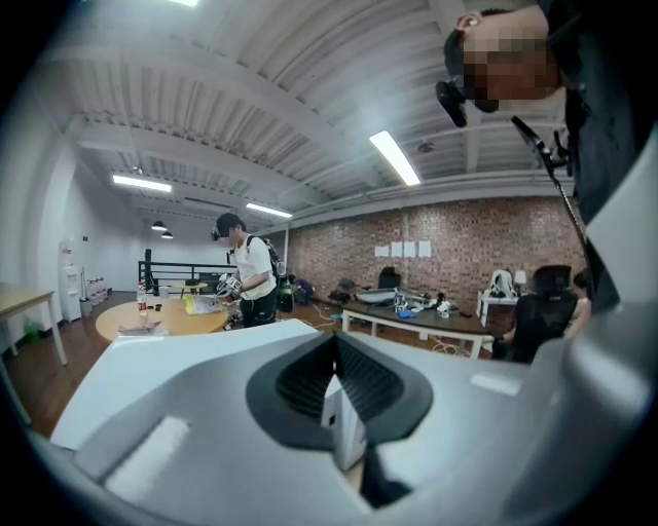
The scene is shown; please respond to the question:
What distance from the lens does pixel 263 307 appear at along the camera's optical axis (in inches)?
50.48

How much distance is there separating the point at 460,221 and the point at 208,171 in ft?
15.506

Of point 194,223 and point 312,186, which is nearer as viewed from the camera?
point 312,186

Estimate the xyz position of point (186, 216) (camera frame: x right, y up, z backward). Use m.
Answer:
(-4.411, 1.207, -3.710)

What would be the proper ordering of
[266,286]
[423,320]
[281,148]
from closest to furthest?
[423,320] < [266,286] < [281,148]

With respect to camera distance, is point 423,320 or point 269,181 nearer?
point 423,320

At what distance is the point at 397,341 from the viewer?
1.936 meters

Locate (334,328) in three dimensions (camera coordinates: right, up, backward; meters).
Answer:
(0.080, -1.223, -2.455)

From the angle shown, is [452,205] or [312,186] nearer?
[452,205]

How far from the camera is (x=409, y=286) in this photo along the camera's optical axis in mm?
2634

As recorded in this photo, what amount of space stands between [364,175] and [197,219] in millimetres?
5016

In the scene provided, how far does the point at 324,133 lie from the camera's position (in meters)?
1.556

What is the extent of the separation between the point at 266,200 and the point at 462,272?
4.771 metres

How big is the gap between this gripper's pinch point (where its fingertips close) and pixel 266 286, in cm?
128.4

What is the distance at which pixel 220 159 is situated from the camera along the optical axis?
6.280 feet

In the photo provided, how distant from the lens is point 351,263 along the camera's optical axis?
3484 millimetres

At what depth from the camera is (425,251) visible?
2.505m

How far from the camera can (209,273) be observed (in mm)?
5653

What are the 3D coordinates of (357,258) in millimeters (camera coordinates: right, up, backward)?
(606, -66, -3397)

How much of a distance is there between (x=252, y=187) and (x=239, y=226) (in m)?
2.738

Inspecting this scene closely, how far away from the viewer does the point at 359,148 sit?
2047 millimetres

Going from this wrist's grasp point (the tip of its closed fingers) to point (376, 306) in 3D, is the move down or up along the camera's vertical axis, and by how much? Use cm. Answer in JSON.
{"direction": "down", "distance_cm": 43.1}

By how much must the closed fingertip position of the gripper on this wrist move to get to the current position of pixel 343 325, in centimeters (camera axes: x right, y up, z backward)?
(12.3, -60.0, -126.3)

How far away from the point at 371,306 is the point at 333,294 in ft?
6.426

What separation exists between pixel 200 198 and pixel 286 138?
286.2cm

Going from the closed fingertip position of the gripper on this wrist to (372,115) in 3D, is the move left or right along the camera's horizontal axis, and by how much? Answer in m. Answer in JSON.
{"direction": "right", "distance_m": 0.493}

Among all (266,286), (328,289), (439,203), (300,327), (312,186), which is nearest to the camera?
(300,327)
